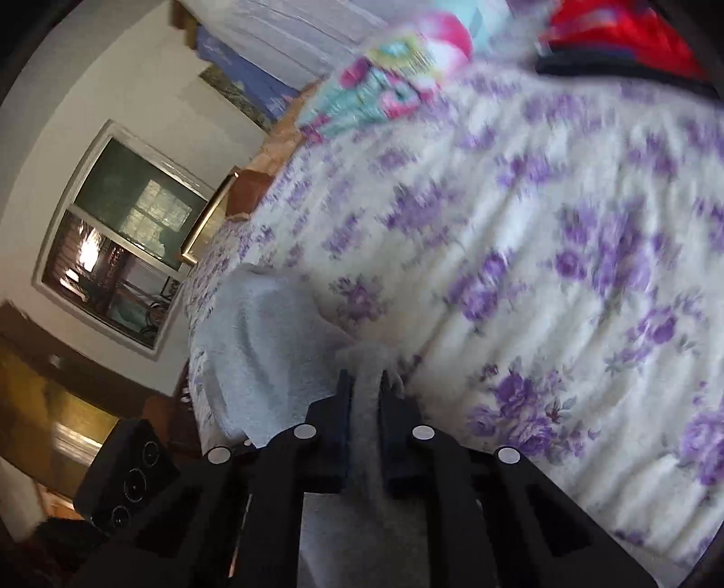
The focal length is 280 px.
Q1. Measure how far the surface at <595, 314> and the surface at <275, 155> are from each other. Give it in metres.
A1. Estimated: 0.751 metres.

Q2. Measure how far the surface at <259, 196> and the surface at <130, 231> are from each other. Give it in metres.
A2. Estimated: 1.430 metres.

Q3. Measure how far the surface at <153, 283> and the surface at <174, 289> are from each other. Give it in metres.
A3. Estimated: 0.234 metres.

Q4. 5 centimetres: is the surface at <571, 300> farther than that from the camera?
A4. yes

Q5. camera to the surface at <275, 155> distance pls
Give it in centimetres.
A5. Roughly 62.9 centimetres from the viewpoint.

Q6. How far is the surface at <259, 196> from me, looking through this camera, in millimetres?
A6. The surface at <259, 196> sits about 627 millimetres away.

